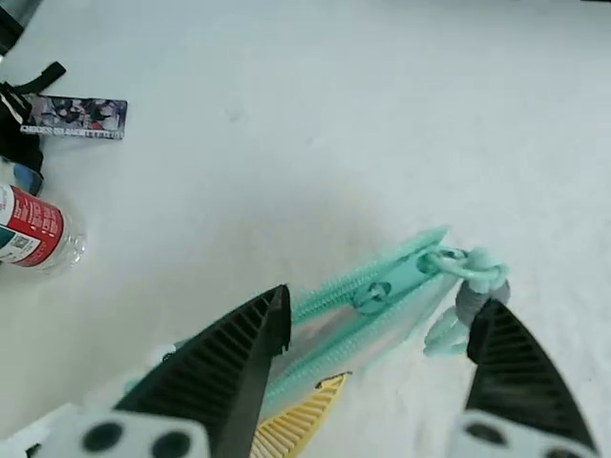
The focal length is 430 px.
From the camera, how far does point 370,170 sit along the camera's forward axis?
0.380 m

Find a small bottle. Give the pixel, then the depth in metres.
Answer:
[29,231], 0.365 metres

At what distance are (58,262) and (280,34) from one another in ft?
1.037

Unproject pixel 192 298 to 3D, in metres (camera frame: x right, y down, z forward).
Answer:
(-0.107, 0.061, 0.379)

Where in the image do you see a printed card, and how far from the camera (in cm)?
(77, 115), 45.8 cm

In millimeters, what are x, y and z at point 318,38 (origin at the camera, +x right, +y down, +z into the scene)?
(4, -195, 442)

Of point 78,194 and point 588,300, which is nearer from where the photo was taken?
point 588,300

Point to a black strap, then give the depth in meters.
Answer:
[50,76], 0.508 meters

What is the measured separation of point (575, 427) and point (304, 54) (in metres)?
0.425

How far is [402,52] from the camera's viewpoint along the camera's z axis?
413mm

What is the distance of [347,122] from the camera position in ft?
1.319

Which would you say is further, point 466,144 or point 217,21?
point 217,21

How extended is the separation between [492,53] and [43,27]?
54.3 cm

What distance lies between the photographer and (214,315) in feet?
1.210

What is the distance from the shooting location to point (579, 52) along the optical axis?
0.369 meters

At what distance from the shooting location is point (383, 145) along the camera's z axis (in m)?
0.386

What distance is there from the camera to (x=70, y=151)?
47.0 cm

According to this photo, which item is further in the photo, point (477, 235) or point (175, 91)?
point (175, 91)

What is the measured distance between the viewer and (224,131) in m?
0.432

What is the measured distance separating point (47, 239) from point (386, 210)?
0.298 m
